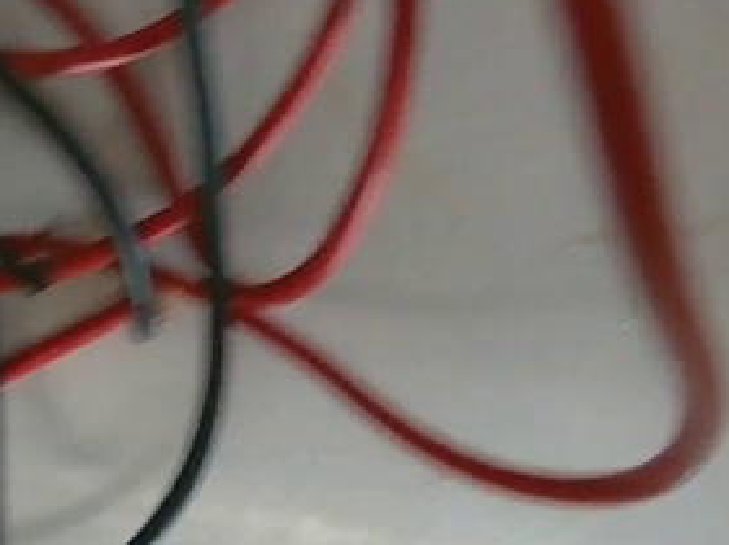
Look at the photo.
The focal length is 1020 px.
How far is pixel 66,310 to pixel 131,424? (in centimeters) A rough figure will do.
2 cm

Report the depth value at pixel 239,528. (in centimeters) A rough figure will do.
14 cm

Estimate the distance between the camera and pixel 131,424. (in centimeters) A rough figure will do.
14 cm

Let me know the depth of pixel 610,89. (in centimeters) A rough figure will do.
13 cm

How far is pixel 517,541 from me, looking through this camera? (in centimeters) A rough figure will do.
14 cm

What distance separates pixel 45,86 from the camera? (in centimeters) A rough figure will do.
13 cm

